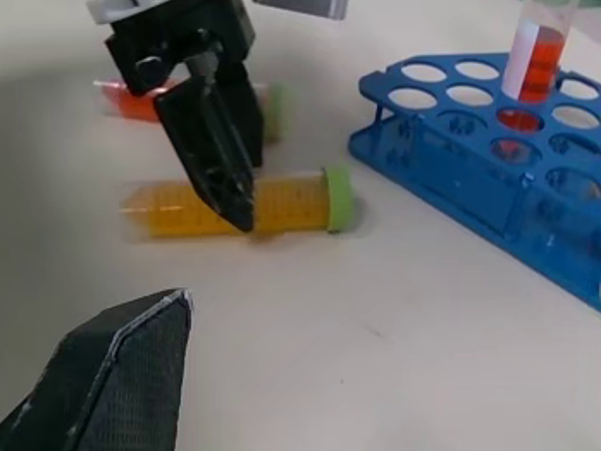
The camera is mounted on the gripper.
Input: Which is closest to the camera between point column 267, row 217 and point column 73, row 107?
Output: Point column 267, row 217.
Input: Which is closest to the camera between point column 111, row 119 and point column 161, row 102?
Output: Point column 161, row 102.
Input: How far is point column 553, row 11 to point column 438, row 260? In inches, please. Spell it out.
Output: Six inches.
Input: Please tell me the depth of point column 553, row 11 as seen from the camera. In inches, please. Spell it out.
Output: Fourteen inches.
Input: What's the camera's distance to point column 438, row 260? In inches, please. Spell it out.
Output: Thirteen inches.
